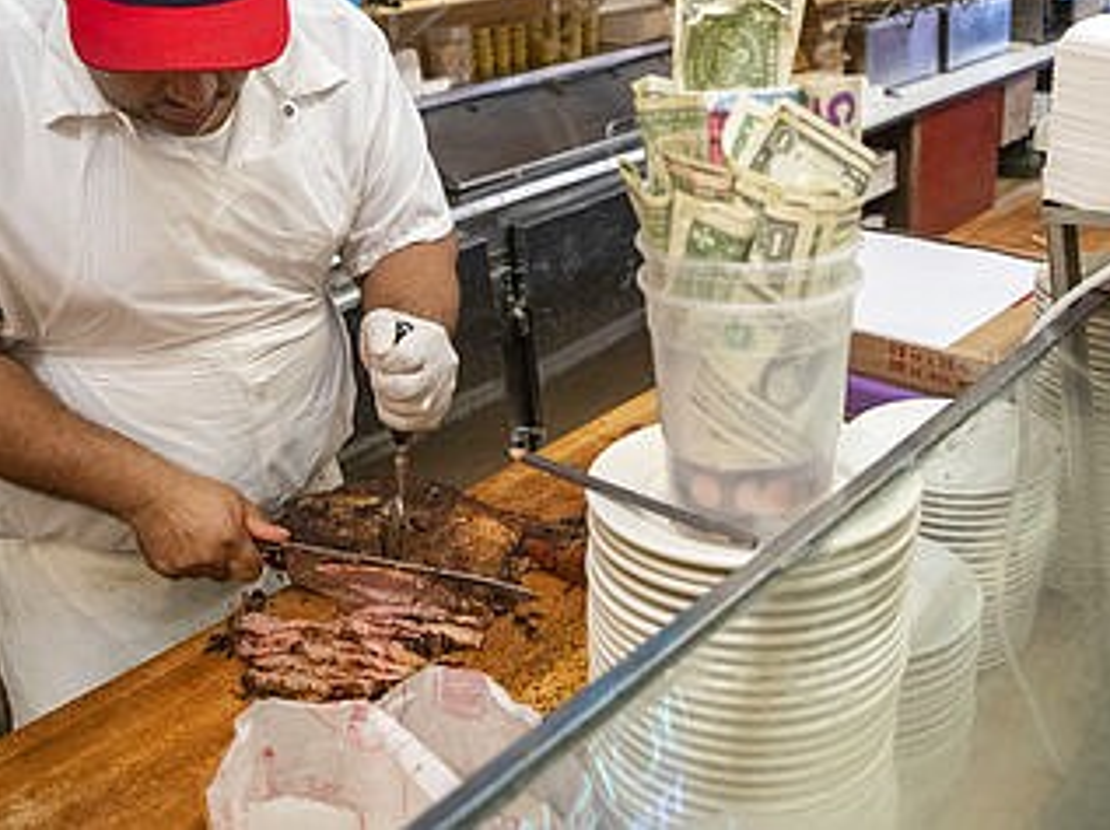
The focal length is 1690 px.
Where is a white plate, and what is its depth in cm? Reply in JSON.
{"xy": [709, 551], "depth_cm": 103.3}
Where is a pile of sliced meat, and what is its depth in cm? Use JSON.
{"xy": [386, 593], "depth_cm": 146.3}
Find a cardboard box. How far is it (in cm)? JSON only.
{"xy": [933, 306], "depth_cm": 186.6}
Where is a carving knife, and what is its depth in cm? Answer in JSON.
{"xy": [390, 562], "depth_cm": 148.3}
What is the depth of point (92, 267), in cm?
160.0
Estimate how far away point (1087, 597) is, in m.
1.358
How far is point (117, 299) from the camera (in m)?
1.619
